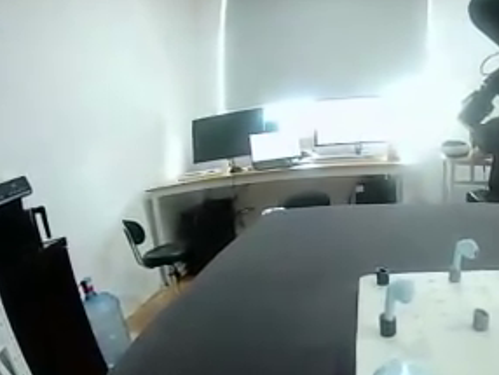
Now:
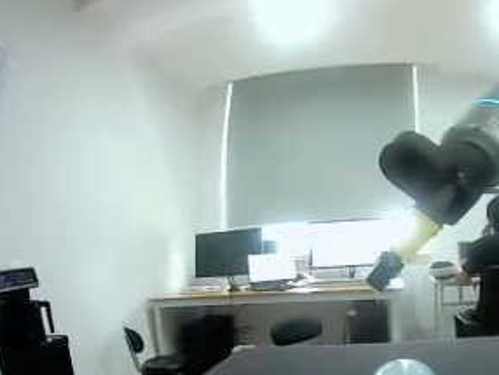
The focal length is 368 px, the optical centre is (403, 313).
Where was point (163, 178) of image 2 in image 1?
[157, 68]
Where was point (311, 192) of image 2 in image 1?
[316, 71]
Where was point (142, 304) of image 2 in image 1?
[139, 195]
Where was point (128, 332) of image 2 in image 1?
[127, 224]
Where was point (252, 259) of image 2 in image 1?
[254, 138]
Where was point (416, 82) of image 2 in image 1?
out of view
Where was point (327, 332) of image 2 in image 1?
[334, 203]
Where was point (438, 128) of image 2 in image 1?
[453, 11]
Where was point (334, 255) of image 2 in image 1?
[339, 133]
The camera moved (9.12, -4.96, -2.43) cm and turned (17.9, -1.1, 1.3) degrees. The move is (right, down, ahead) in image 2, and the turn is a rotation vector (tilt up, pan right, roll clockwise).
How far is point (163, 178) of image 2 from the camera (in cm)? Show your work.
Same point in image 1: (157, 68)
Lens distortion: too large to triangulate
Depth ≈ 207.4 cm
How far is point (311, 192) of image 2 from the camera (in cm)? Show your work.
Same point in image 1: (316, 71)
Lens distortion: too large to triangulate
Depth ≈ 249.8 cm
